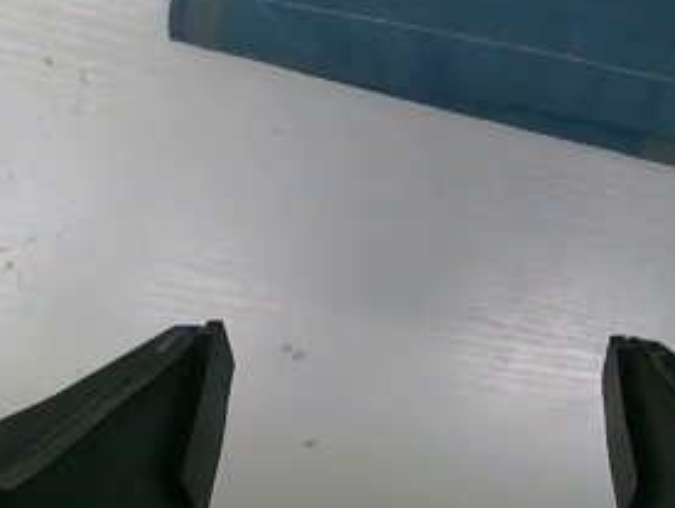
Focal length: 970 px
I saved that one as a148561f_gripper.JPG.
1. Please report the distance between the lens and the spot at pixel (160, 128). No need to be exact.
about 33 centimetres
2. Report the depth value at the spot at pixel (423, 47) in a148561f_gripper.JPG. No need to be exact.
about 33 centimetres
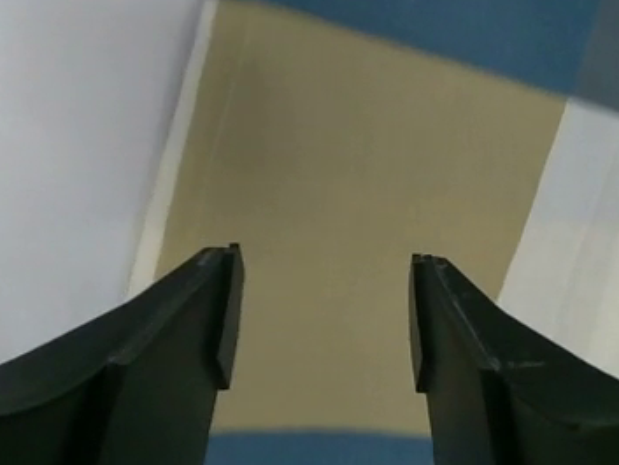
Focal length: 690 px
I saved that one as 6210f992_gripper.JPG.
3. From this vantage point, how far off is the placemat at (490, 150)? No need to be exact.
about 34 centimetres
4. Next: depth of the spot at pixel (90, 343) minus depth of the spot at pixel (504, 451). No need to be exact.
about 3 centimetres
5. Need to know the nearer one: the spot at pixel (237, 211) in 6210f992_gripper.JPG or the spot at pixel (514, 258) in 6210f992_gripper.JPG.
the spot at pixel (237, 211) in 6210f992_gripper.JPG
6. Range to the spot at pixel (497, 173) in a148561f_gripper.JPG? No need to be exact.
about 34 centimetres
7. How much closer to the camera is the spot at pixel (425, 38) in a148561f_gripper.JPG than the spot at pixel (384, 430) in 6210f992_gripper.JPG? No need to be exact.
6 centimetres
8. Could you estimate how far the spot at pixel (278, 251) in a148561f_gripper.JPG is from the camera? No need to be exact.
about 35 centimetres
